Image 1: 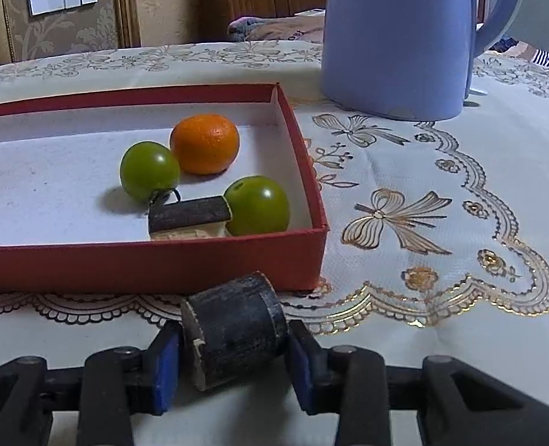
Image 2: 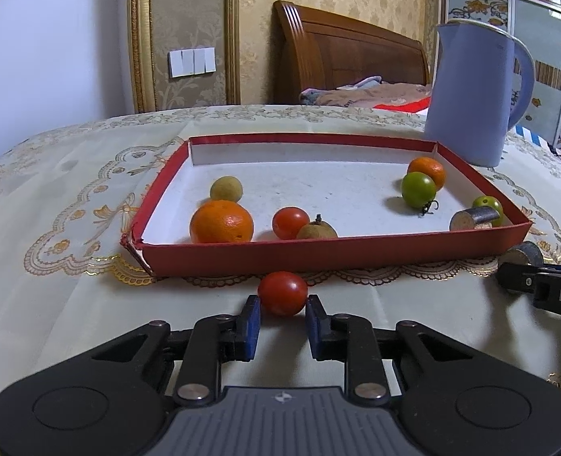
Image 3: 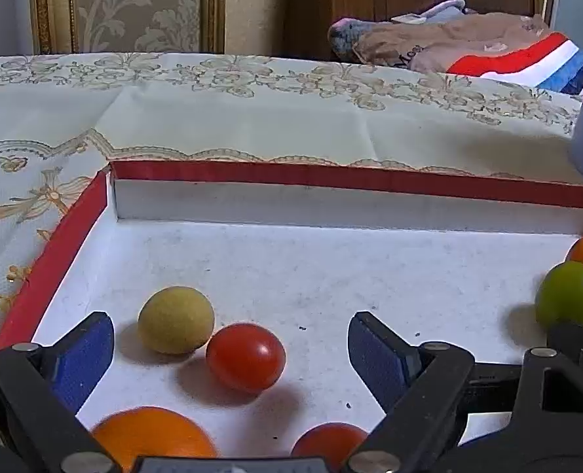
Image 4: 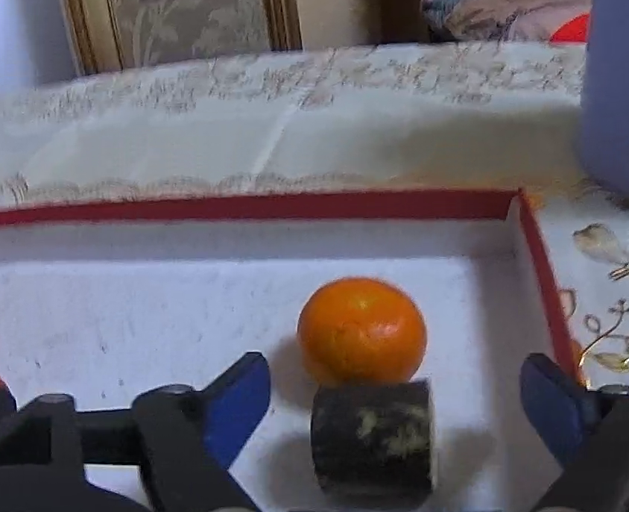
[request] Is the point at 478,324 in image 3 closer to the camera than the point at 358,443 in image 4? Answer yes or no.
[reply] No
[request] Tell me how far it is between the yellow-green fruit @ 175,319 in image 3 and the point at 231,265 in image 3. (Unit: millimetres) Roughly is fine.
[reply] Roughly 62 mm
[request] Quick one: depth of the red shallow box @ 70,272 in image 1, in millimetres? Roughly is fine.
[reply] Roughly 172 mm
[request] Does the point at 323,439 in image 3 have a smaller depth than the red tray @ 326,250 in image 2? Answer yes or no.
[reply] Yes
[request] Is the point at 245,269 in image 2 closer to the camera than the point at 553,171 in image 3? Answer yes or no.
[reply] Yes
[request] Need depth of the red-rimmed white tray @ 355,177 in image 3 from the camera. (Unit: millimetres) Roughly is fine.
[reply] Roughly 254 mm
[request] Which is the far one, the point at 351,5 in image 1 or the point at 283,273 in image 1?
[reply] The point at 351,5 in image 1
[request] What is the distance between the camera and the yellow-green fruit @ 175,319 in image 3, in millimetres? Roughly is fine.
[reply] Roughly 173 mm
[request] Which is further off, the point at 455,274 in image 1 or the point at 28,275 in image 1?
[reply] The point at 455,274 in image 1
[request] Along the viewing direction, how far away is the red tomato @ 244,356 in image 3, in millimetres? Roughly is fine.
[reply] Roughly 163 mm
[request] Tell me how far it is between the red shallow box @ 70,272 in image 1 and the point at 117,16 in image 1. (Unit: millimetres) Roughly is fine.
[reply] Roughly 1020 mm
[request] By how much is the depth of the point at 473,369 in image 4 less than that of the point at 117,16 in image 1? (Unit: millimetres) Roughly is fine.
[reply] 783 mm
